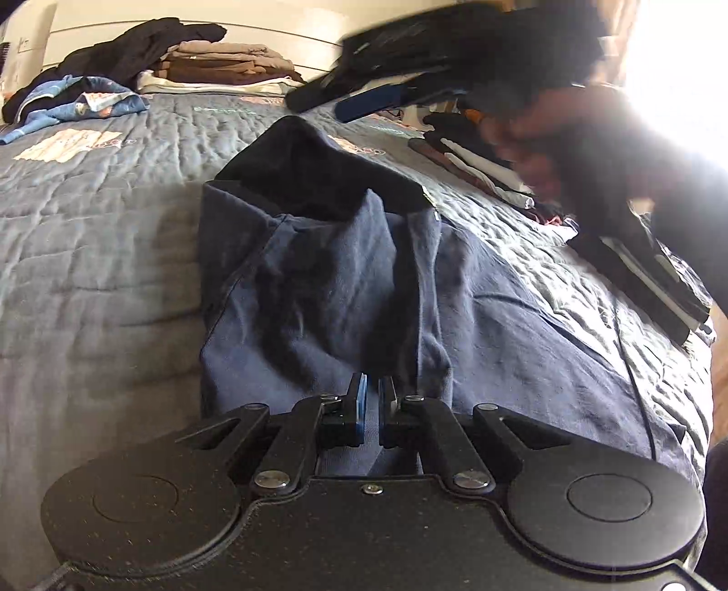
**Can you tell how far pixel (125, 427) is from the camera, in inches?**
about 5.2 inches

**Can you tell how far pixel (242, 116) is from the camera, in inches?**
about 28.7 inches

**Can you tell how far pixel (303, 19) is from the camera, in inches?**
about 48.6 inches

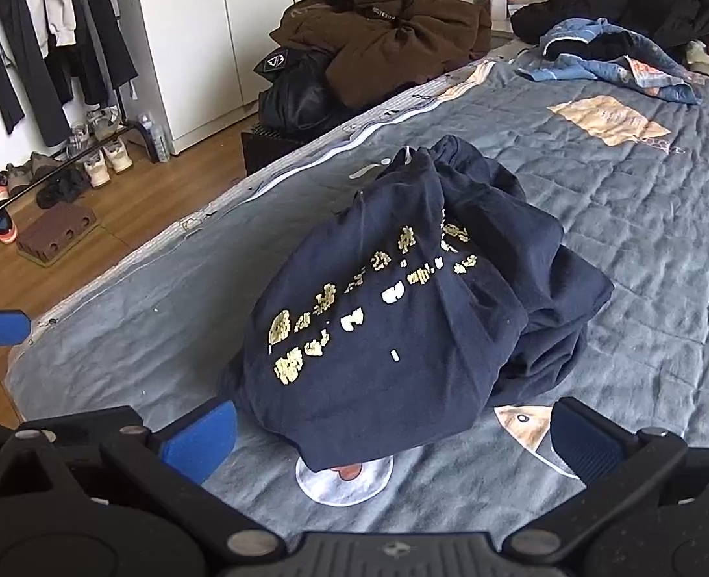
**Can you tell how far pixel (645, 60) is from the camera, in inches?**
about 36.3 inches

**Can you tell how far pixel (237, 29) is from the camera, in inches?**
about 72.1 inches

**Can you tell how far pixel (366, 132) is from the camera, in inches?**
about 29.4 inches

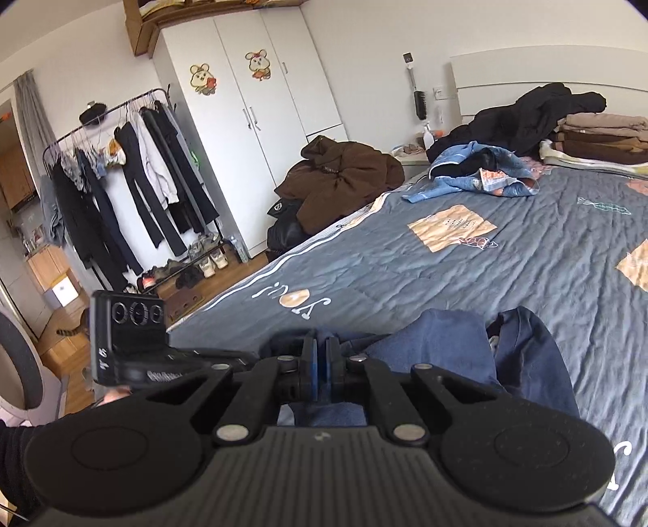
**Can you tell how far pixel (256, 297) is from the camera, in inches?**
about 27.5 inches

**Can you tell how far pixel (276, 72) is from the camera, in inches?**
about 73.7 inches

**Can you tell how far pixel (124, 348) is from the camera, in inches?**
about 8.5 inches

